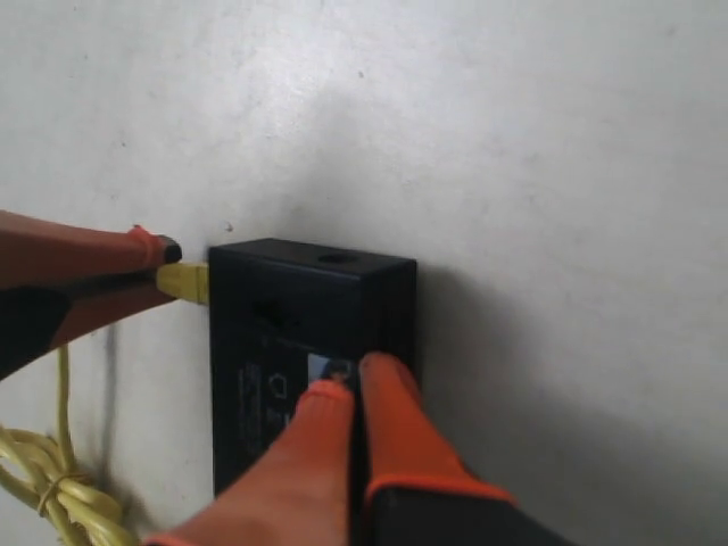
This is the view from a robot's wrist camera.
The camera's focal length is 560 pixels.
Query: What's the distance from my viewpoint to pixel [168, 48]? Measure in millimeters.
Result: around 209mm
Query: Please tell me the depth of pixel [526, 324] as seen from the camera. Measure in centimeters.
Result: around 13.0cm
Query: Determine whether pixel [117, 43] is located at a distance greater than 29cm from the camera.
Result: no
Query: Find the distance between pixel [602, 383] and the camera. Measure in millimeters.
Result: around 121mm
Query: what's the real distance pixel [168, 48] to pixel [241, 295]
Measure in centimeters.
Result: around 11.7cm
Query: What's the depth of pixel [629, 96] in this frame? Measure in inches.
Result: around 4.5in
